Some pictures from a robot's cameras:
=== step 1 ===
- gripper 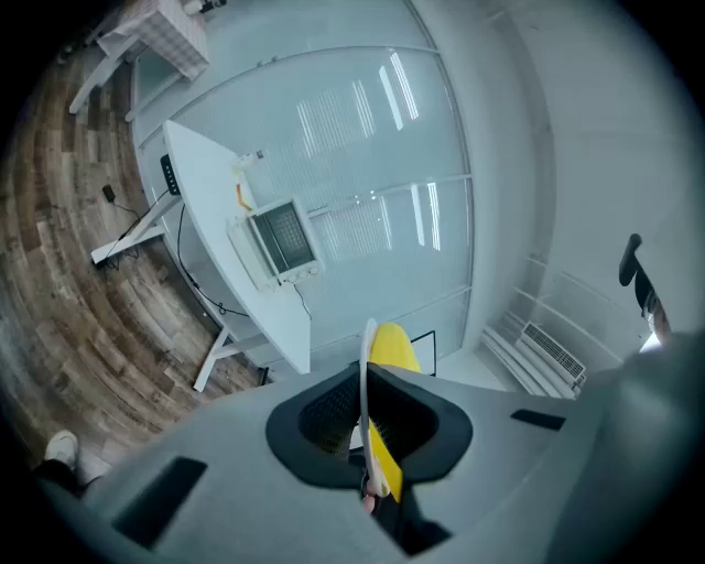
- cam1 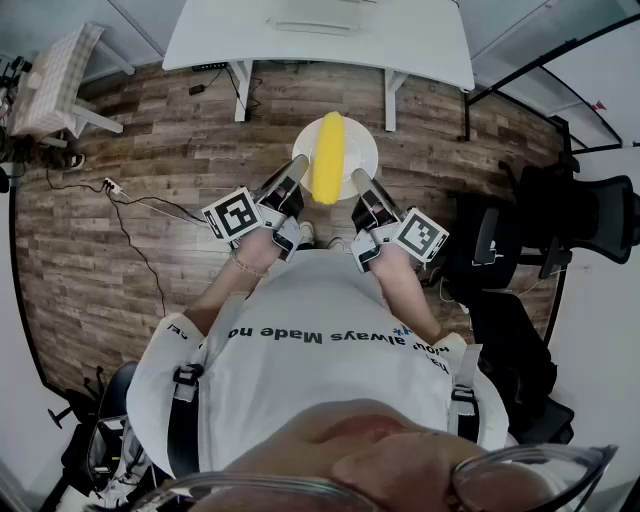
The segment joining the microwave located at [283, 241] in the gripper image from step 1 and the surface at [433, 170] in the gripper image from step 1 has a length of one thousand one hundred thirty-two millimetres.
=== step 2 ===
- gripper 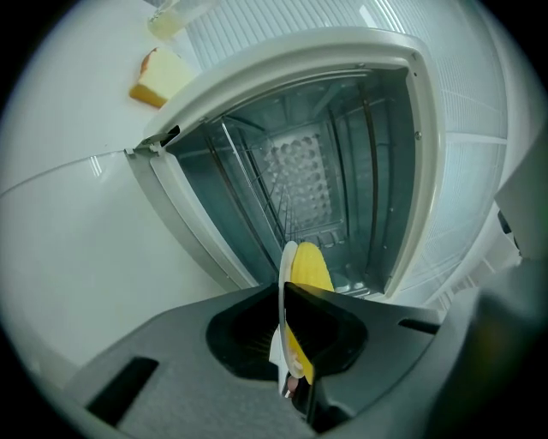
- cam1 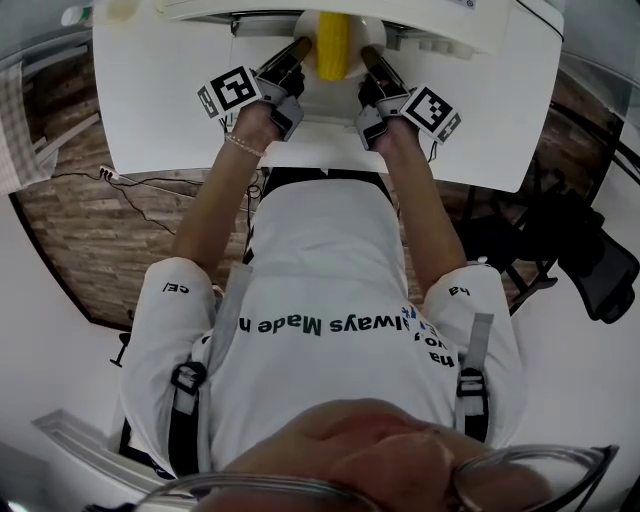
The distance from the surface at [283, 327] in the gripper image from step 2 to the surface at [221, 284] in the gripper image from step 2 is one hundred three millimetres.
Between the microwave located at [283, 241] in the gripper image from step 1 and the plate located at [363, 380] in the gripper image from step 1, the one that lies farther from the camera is the microwave.
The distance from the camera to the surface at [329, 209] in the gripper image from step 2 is three hundred fifty-two millimetres.
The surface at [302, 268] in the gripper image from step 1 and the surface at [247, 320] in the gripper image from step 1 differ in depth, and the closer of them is the surface at [302, 268] in the gripper image from step 1.
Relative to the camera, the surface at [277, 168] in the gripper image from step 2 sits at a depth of three hundred fifteen millimetres.
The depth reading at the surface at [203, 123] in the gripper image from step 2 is eighty-two millimetres.
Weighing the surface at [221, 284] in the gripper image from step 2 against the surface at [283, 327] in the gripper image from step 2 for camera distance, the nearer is the surface at [283, 327] in the gripper image from step 2.
